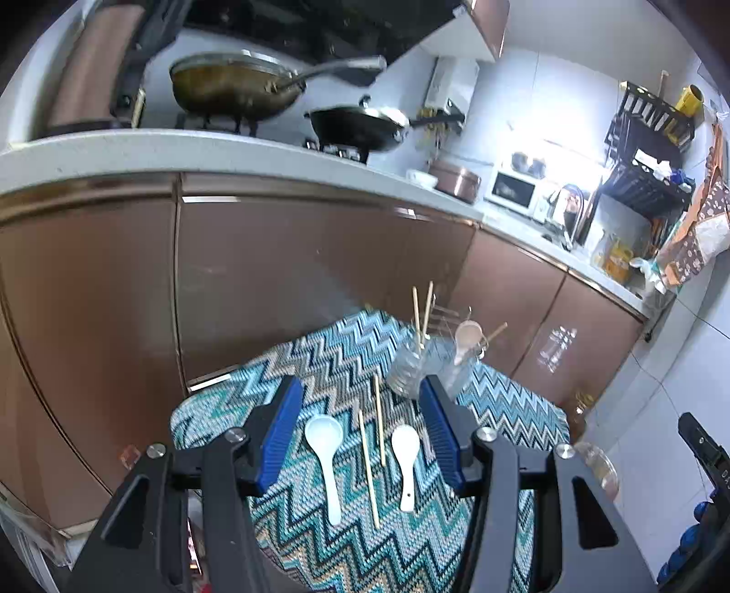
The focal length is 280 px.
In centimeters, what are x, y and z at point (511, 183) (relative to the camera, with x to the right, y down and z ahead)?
(91.3, -75.4, 141.0)

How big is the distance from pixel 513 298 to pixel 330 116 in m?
1.003

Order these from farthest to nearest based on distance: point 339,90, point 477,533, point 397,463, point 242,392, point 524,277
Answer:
point 524,277 → point 339,90 → point 242,392 → point 397,463 → point 477,533

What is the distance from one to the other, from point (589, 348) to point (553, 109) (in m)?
1.449

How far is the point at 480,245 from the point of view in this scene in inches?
45.18

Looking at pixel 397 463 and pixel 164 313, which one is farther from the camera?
pixel 397 463

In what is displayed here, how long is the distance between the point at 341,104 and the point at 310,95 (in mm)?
165

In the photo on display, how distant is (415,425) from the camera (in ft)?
1.369

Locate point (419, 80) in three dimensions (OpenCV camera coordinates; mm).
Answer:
(324, -1247, 1145)

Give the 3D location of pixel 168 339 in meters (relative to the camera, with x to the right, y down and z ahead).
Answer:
(-0.273, 0.045, 0.327)

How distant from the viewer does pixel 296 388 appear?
0.113m

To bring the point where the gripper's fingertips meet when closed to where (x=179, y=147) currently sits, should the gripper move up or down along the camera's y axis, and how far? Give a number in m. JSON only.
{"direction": "up", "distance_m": 0.208}

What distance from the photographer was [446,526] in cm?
25.9

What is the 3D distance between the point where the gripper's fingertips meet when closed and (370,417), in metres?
0.313

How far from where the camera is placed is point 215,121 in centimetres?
46.7

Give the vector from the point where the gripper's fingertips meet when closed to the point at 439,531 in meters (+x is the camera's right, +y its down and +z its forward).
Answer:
(0.096, 0.239, 0.121)

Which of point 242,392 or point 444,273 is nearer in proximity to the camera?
point 242,392

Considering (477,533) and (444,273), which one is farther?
(444,273)

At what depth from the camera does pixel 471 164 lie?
60.68 inches

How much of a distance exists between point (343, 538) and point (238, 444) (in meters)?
0.263

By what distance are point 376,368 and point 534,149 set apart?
168.5cm

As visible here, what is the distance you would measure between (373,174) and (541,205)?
135.7 cm

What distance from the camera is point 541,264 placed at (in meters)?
0.987

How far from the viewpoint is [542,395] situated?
3.471 feet

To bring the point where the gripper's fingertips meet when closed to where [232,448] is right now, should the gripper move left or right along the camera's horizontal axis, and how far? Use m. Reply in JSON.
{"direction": "left", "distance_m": 0.038}

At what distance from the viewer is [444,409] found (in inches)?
3.72

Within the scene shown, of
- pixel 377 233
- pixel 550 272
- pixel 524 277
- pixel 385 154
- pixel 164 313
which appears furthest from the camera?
pixel 385 154
